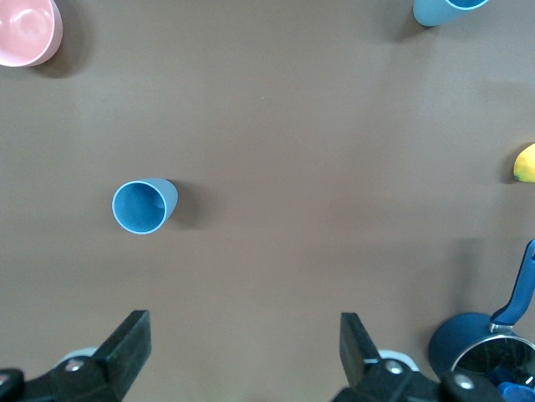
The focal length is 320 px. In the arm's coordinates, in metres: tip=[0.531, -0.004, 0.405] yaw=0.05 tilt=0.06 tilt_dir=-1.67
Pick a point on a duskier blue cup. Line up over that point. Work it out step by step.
Duskier blue cup: pixel (143, 207)
Spot straight below the gripper: (263, 196)
Offset right in the image ~ -0.196 m
Offset up in the image ~ -0.010 m
Image right, in the arm's axes = (cos(yaw), sin(yaw)) = (cos(0.05), sin(0.05)) = (0.999, 0.050)
Image up, in the arm's axes = (-sin(yaw), cos(yaw)) = (-0.050, 0.999)
Move = offset right * image right + offset up * image up = -0.196 * (0.999, 0.050) + (-0.010) * (-0.050, 0.999) = (-0.195, -0.020) m
Target = tip + move = (0.531, -0.004) + (-0.195, -0.020) = (0.336, -0.024) m
Length of the move = sqrt((-0.195)**2 + (-0.020)**2) = 0.196 m
Already lined up (within 0.02 m)? 0.196 >= 0.02, so no
